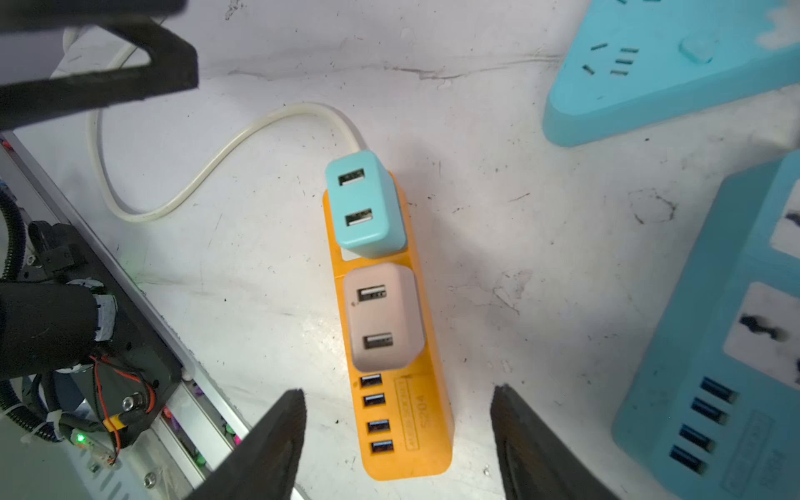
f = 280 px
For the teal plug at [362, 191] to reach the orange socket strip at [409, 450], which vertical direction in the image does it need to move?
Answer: down
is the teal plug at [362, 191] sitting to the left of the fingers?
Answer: yes
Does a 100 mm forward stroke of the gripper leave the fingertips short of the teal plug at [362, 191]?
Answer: no
